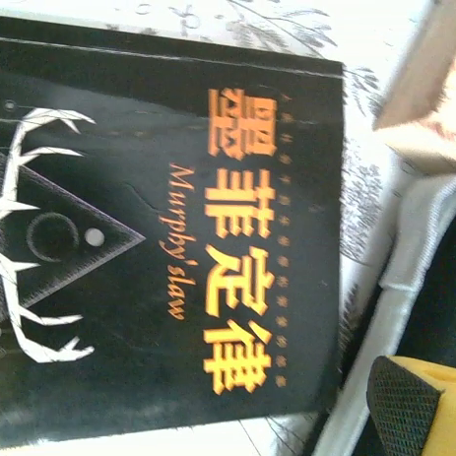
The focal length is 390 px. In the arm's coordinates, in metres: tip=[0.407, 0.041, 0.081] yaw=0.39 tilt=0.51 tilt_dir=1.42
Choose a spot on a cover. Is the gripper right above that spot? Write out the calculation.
Cover: pixel (97, 212)
Going straight down, the gripper lands at: (142, 328)
Gap right in the picture ≈ -0.016 m
Gap up in the picture ≈ 0.042 m
Picture right, in the arm's axes = (cos(yaw), sin(yaw)) = (cos(0.39), sin(0.39)) = (0.925, 0.380)
Picture up, in the arm's axes = (-sin(yaw), cos(yaw)) = (-0.380, 0.925)
Move = gap right * picture right + gap up * picture up = -0.016 * (0.925, 0.380) + 0.042 * (-0.380, 0.925) = (-0.031, 0.033) m
New position = tip + move = (0.407, 0.041) + (-0.031, 0.033) = (0.376, 0.074) m
Distance to move = sqrt((-0.031)^2 + 0.033^2) = 0.045 m
Lined up (within 0.02 m)? 0.045 >= 0.02, so no
